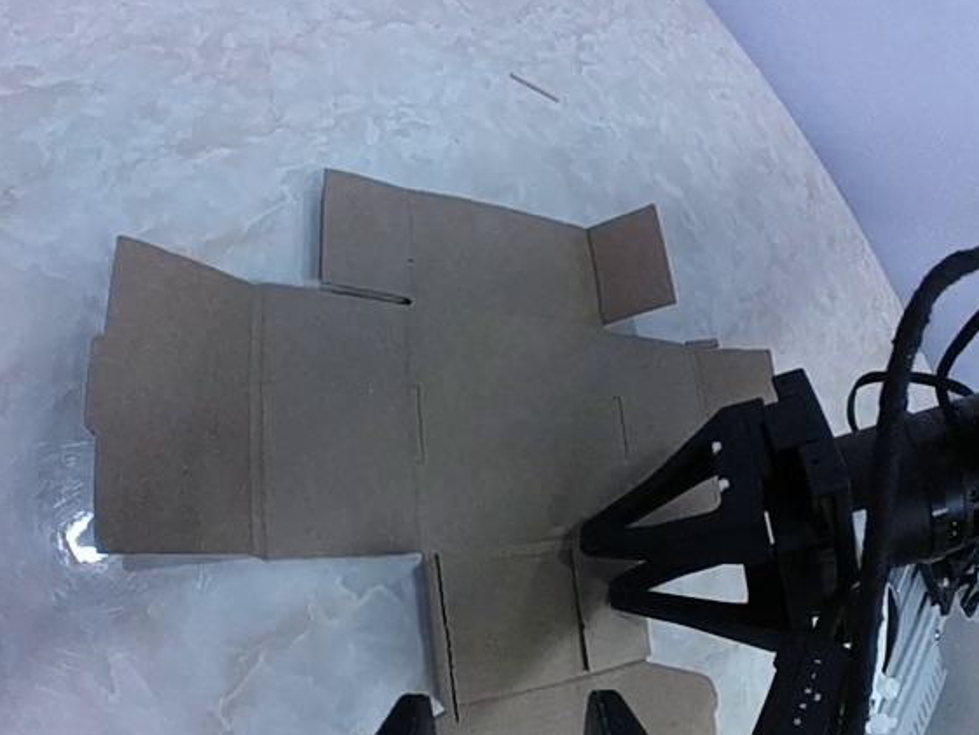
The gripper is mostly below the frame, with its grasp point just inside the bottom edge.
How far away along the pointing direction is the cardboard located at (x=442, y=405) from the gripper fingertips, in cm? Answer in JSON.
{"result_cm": 16.4}
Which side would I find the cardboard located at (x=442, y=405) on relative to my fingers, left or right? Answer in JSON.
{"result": "left"}
